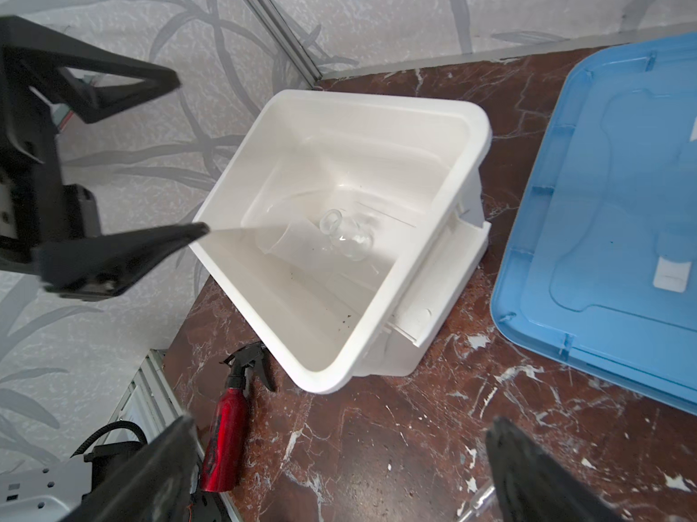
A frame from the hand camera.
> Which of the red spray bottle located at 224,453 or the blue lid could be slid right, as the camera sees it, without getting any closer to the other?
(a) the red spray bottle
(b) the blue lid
(b) the blue lid
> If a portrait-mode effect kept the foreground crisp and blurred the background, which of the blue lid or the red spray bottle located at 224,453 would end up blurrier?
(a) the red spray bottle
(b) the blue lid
(a) the red spray bottle
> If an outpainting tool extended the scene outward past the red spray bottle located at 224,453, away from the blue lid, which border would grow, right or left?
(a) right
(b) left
(b) left
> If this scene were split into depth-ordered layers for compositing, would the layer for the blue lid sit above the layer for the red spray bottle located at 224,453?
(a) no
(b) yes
(b) yes
